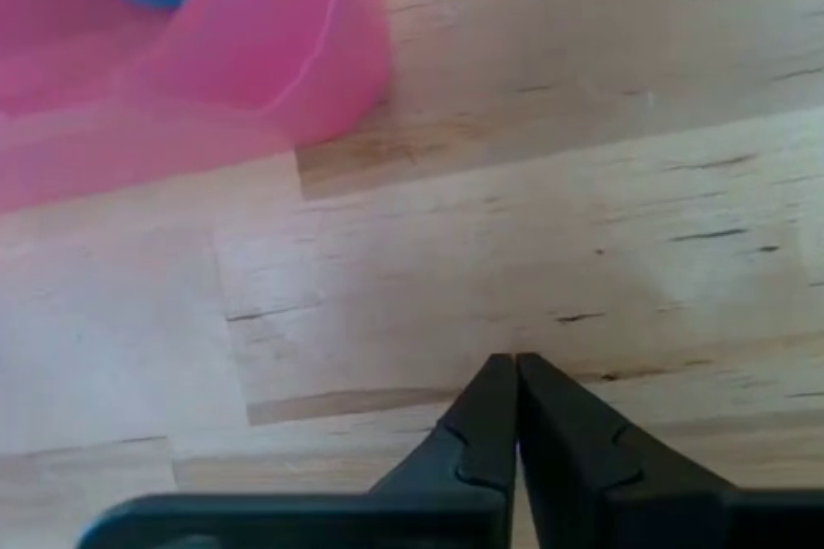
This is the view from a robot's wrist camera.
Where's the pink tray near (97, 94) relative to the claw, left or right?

Left

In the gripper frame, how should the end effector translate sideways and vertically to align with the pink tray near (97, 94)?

Left: 9.4 centimetres, up: 5.2 centimetres

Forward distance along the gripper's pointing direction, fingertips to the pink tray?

3.0 centimetres

